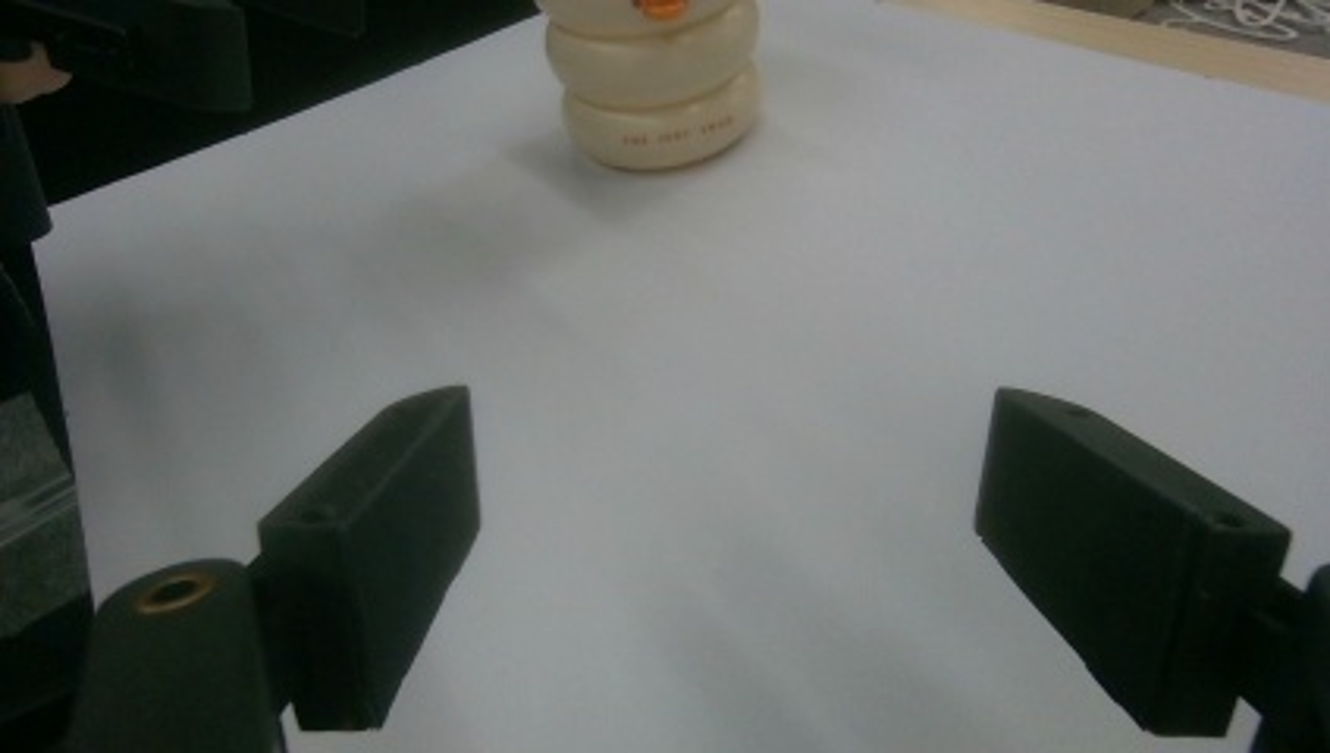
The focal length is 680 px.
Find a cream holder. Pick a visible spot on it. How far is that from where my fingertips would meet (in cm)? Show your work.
Where the fingertips would meet: pixel (717, 416), depth ≈ 11.2 cm
Cream holder: pixel (657, 73), depth ≈ 29.7 cm
Forward = object depth - fingertip depth = 29.7 - 11.2 = 18.5 cm
Right of the fingertips ≈ -1.2 cm
Down from the fingertips ≈ -13.9 cm
Straight-line distance = √(forward² + right² + down²) = √(18.5² + (-1.2)² + (-13.9)²) = 23.2 cm
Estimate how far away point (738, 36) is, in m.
0.305
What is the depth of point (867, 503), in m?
0.200
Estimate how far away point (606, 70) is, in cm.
30.1
